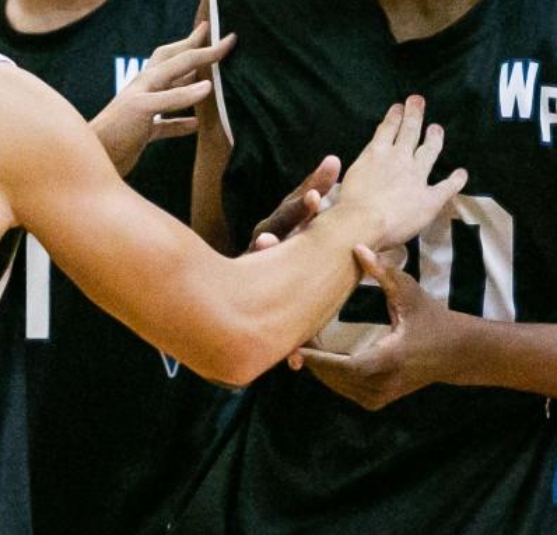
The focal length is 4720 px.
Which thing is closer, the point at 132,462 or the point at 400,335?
the point at 400,335

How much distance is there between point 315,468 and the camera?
17.5ft

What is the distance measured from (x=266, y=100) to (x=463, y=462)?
52cm

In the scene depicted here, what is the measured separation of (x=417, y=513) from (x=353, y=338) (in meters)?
0.21

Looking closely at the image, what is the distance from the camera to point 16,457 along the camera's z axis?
193 inches

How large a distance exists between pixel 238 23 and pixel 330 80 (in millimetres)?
252

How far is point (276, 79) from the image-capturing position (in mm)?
5493

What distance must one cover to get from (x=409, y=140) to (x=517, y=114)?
0.13 m

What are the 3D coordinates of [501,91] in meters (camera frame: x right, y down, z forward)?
(0.25, -0.19, 5.21)

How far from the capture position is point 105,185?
4711mm

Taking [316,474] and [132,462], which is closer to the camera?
[316,474]

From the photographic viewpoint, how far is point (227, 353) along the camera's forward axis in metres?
4.86

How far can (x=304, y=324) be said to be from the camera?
16.1 feet

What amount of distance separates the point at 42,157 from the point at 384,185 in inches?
21.1

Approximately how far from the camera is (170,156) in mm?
6505

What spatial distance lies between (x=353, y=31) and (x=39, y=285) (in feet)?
4.08

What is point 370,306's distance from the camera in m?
5.33

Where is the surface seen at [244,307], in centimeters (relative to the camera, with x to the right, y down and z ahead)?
(-4, 4, 485)

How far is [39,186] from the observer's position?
4647mm

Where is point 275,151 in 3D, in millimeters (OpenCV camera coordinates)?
(-4, -134, 5474)
